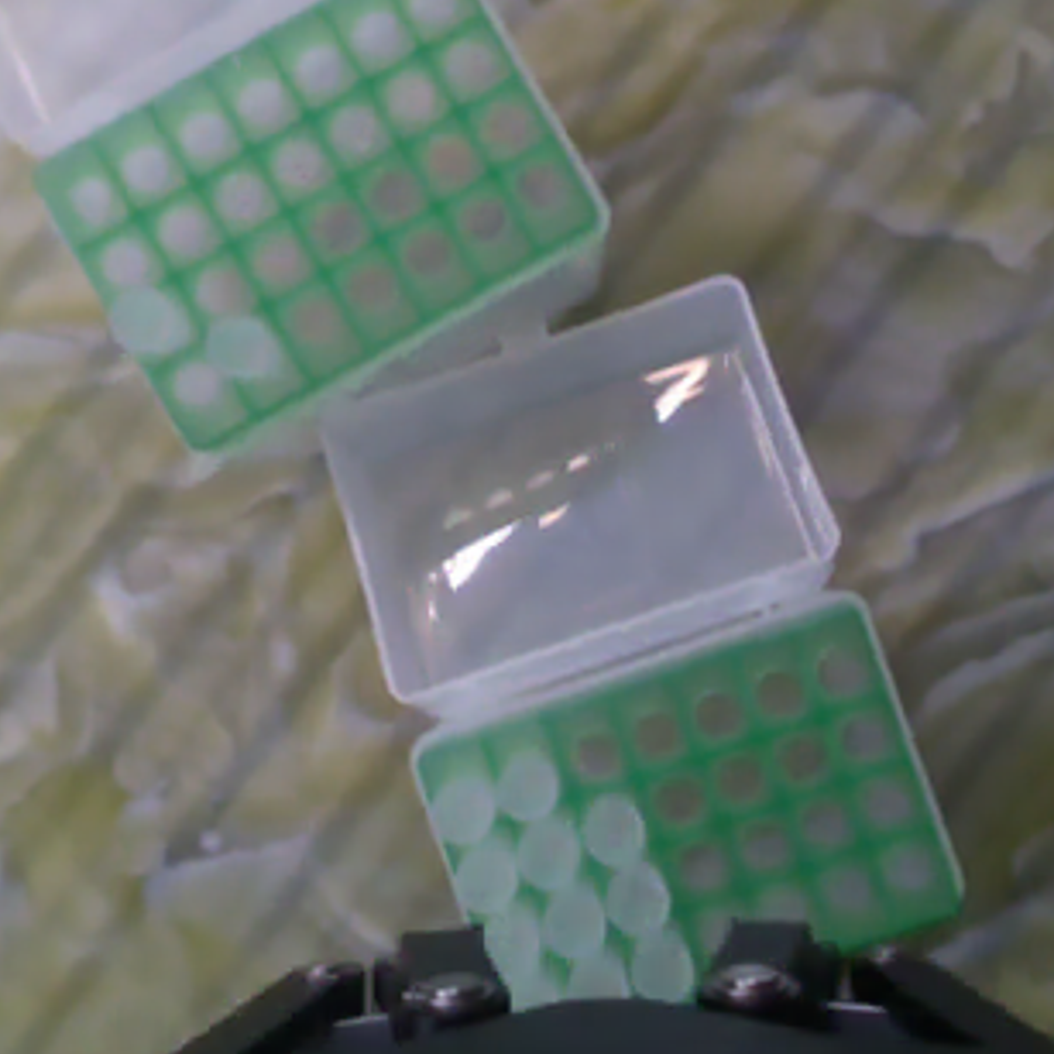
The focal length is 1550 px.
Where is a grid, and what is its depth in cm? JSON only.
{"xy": [341, 187], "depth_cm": 39.2}
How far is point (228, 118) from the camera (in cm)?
39.1
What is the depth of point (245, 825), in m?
0.530
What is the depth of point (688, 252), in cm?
52.7
